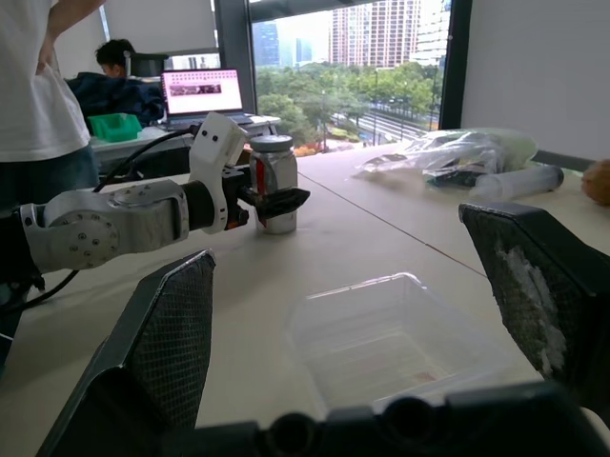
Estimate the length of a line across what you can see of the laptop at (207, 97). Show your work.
True span ≈ 32.4 cm
Edges: (164, 100), (240, 95)
Apparent span = √((240 - 164)² + (100 - 95)²) = 76 px
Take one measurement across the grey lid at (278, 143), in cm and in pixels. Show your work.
True span ≈ 5.0 cm
Edges: (251, 145), (293, 142)
Apparent span = √((293 - 251)² + (145 - 142)²) = 42 px
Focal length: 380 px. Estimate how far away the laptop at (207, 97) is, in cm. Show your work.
Distance = focal length · true span / apparent span = 380 · 32.4 / 76 = 162.0 cm
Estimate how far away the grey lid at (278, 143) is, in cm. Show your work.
Distance = focal length · true span / apparent span = 380 · 5.0 / 42 = 45.2 cm
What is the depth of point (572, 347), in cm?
6.2
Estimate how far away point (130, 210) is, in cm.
31.3
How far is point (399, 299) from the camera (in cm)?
29.4
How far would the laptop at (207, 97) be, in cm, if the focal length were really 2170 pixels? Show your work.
Distance = focal length · true span / apparent span = 2170 · 32.4 / 76 = 925.1 cm
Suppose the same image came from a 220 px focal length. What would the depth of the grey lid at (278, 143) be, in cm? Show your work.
Distance = focal length · true span / apparent span = 220 · 5.0 / 42 = 26.2 cm
